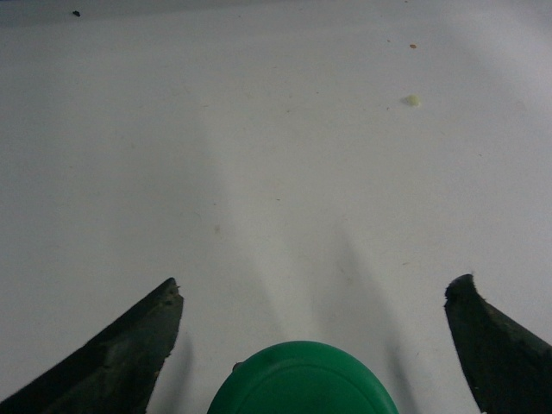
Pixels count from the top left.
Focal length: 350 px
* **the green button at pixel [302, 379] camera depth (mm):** 75
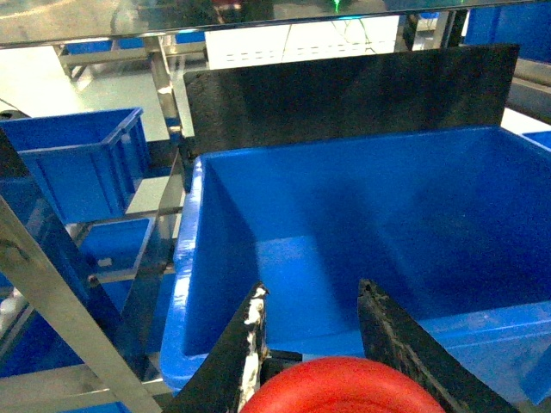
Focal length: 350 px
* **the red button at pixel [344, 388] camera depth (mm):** 62
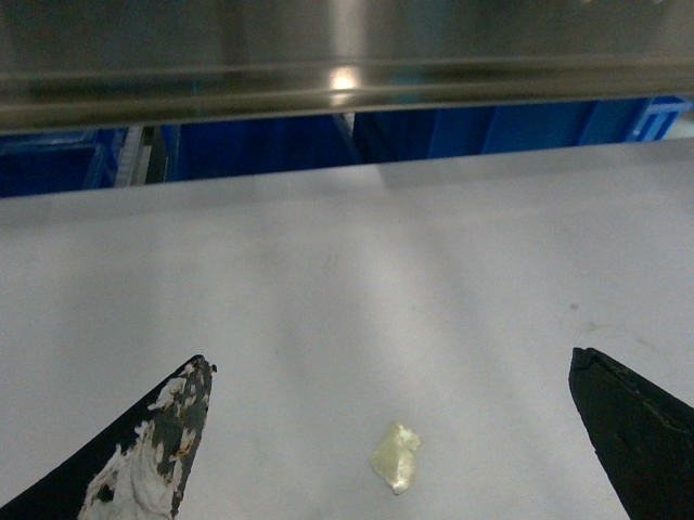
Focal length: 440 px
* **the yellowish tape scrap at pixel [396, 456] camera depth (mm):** 241
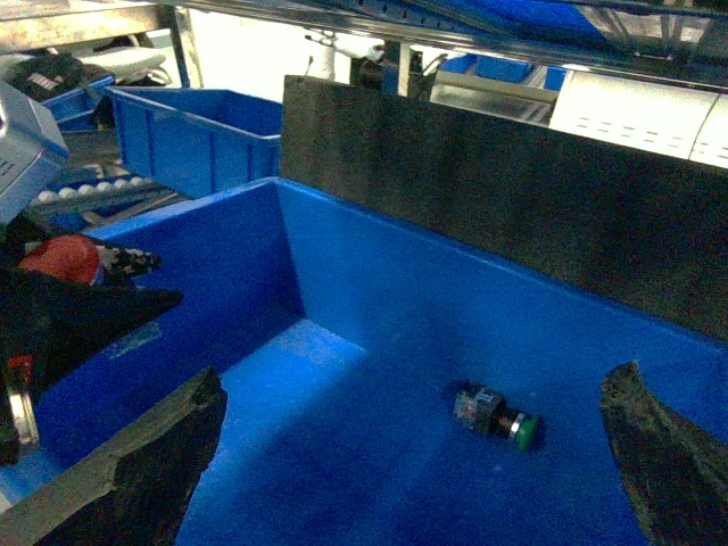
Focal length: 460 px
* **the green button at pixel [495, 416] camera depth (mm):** 433
